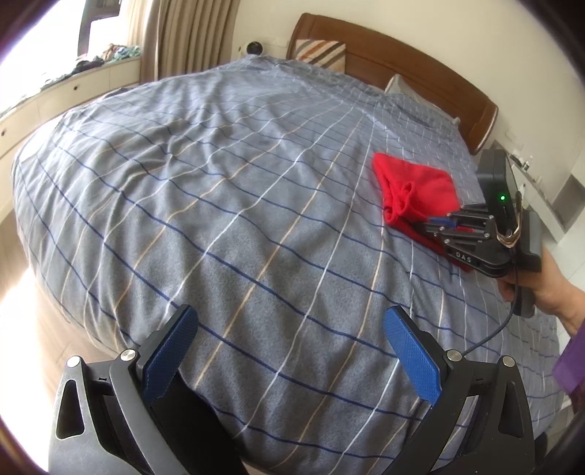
Kindly provide the distance between pixel (271, 181) and pixel (269, 86). (in centimetres) No need to be exact. Answer in JSON. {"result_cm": 61}
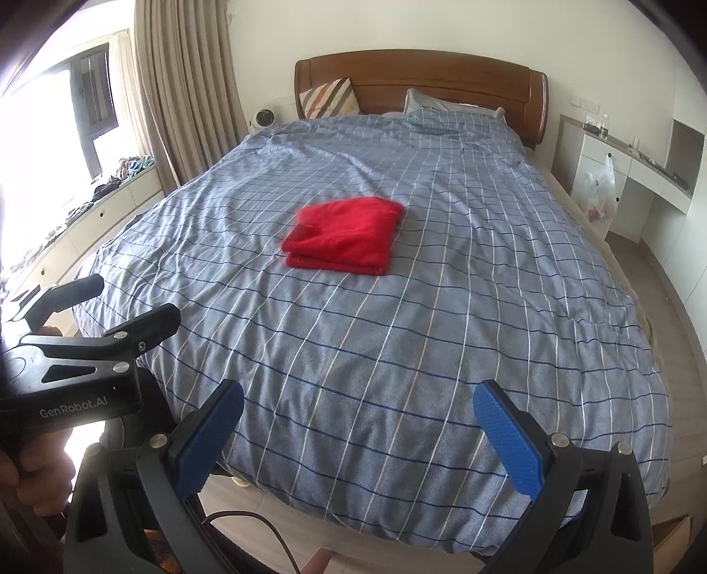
Kindly provide the distance between pixel (504, 322) and pixel (317, 379). (in centimetres) No need to be exact. Answer in JSON. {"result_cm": 27}
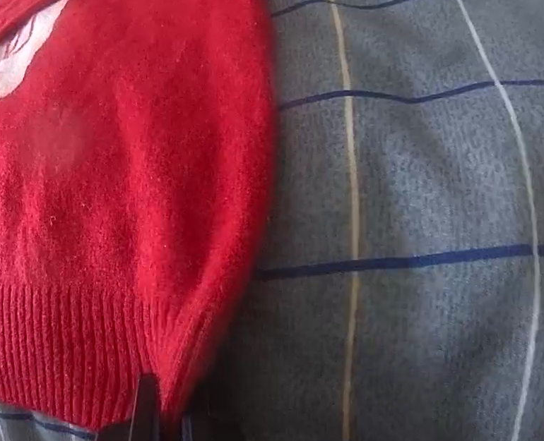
Kindly provide the distance between pixel (25, 219) and pixel (195, 382). (in centimetres) No need to be exact. Answer in JSON. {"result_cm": 9}
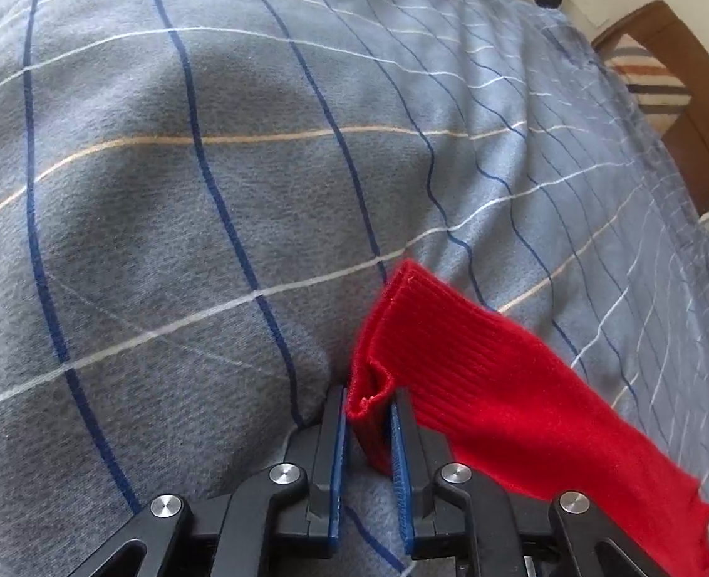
Kindly provide the distance between pixel (523, 506) and pixel (381, 227). (in centimetres) No need to be exact. Answer in JSON. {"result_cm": 9}
